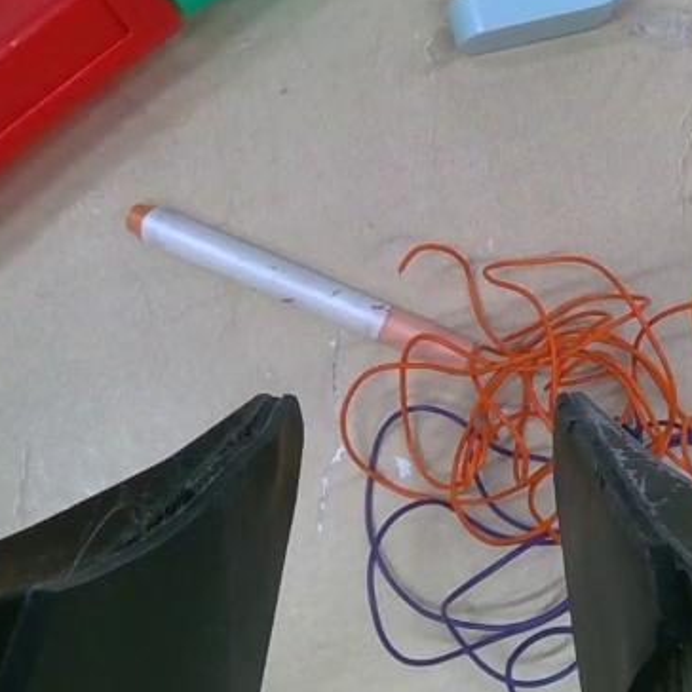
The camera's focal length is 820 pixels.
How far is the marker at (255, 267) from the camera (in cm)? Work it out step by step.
Actual size ~ 12.0 cm
Edges: (130, 214), (463, 355)
Size in the image = sqrt((463 - 130)**2 + (355 - 214)**2) = 362 px
Distance = focal length * actual size / size in the image = 820 * 12.0 / 362 = 27.2 cm
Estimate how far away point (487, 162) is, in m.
0.291
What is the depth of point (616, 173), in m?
0.293
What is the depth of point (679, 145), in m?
0.296
